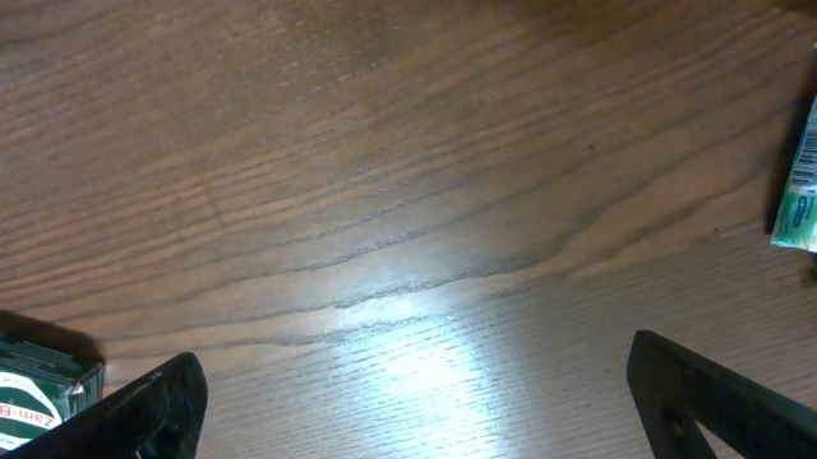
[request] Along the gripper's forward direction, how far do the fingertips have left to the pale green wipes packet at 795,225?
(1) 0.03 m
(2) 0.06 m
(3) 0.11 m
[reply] 3
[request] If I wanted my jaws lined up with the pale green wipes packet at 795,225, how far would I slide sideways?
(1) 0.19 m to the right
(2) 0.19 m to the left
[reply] 1
